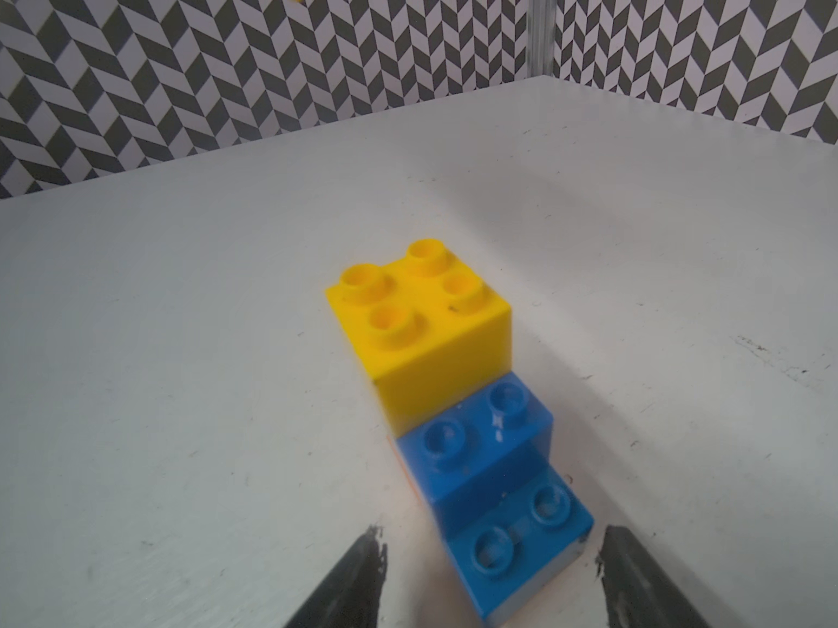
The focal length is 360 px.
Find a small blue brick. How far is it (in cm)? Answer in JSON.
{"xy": [473, 454], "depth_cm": 8.1}
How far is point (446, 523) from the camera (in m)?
0.084
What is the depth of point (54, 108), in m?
0.344
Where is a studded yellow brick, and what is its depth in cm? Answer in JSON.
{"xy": [426, 323], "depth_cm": 8.0}
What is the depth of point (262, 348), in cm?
17.7
